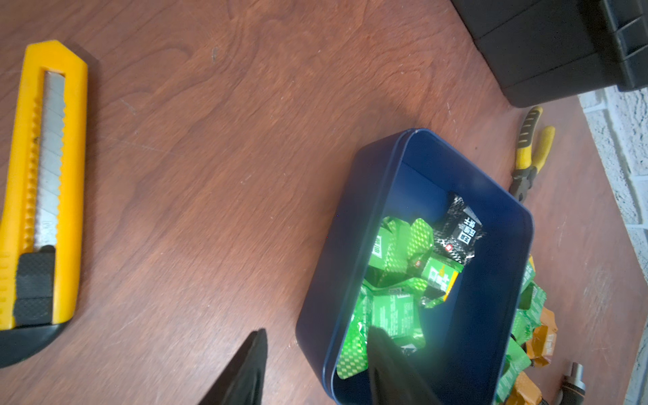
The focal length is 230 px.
1. Shift needed to aim at the green packet seen at (516,360), excluding any forward motion? Answer in cm. Format: JSON Positive means right and down.
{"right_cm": 26.1, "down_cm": 21.8}
2. Shift needed to aim at the yellow utility knife seen at (50,162), excluding any forward motion? Answer in cm. Format: JSON Positive means right and down.
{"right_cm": -14.2, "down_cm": -5.4}
3. What's the approach-axis offset to the green packet seen at (516,360) from the fingertips? Answer in cm. Format: JSON
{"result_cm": 11.9}
4. Robot self-check: advance 3 cm in gripper direction; still short of the yellow utility knife seen at (50,162)? Format: JSON
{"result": true}
